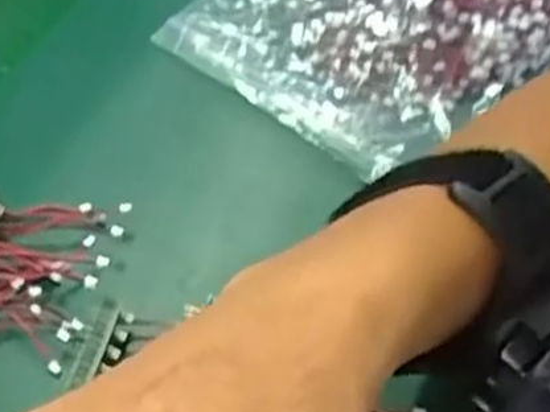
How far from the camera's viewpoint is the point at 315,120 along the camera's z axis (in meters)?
0.420

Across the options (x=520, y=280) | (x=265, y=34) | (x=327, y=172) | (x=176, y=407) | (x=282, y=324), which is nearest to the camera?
(x=176, y=407)

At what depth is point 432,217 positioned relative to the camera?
24.3 cm

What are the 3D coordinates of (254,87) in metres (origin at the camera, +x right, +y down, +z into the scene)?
(-0.010, -0.056, 0.435)

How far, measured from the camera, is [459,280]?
243 millimetres

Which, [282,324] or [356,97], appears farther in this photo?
[356,97]

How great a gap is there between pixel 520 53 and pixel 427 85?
0.152 feet

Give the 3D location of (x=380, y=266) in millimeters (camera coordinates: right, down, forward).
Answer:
(25, 14, 219)

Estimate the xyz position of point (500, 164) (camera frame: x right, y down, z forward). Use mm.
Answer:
(64, -12, 265)

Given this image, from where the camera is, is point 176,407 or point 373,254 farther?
point 373,254

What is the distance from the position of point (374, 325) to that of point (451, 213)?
4.5 cm

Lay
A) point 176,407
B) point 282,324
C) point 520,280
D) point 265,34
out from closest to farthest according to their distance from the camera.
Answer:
point 176,407, point 282,324, point 520,280, point 265,34

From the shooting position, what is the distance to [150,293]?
1.241 feet

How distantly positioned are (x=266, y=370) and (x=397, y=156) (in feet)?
0.745

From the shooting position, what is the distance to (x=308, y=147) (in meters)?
0.414

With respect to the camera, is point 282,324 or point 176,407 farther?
point 282,324

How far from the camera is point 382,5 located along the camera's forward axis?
43.8cm

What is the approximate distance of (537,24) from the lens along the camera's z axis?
0.434 m

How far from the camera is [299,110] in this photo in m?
0.425

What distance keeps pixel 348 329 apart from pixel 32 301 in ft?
0.608

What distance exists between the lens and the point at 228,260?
14.81 inches

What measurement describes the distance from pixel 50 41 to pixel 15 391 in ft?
3.551

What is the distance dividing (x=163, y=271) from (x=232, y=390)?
0.605 ft
